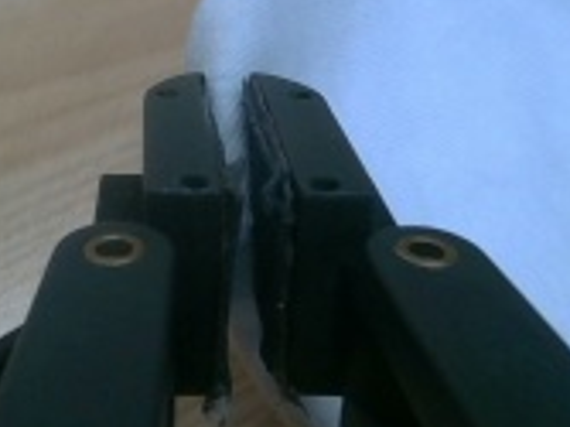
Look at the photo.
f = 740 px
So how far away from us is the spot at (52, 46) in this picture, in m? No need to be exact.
It's about 0.13 m away.
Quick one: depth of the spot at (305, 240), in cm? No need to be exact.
Somewhere near 8 cm.
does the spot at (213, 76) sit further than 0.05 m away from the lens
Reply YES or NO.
YES
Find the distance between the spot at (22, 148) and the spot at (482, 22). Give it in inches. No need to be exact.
I get 4 in.
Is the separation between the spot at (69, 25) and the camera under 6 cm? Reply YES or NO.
NO
